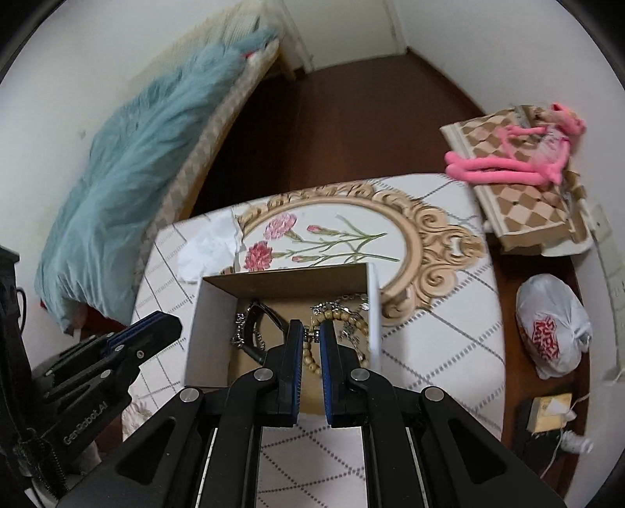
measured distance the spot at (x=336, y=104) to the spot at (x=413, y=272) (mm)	1383
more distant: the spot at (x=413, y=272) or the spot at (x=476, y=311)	spot at (x=413, y=272)
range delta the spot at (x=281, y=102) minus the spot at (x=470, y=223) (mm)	1231
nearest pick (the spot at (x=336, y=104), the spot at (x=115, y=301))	spot at (x=115, y=301)
